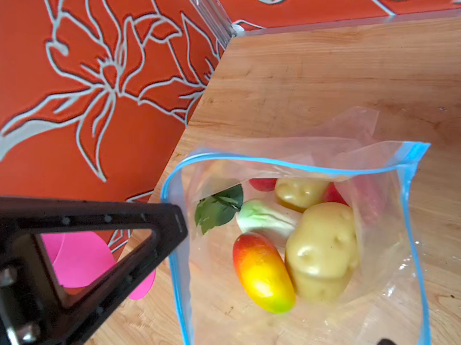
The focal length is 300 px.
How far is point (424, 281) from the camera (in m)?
0.29
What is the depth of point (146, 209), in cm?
13.2
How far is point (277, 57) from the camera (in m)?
0.54
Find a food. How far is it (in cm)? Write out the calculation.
Position in the image: (257, 260)
Edge pixels: (242, 283), (283, 263)
Apparent size = sqrt((283 - 242)^2 + (283 - 263)^2) = 46 px
Real size ≈ 4.3 cm
Distance = focal length * real size / apparent size = 300 * 4.3 / 46 = 28.0 cm
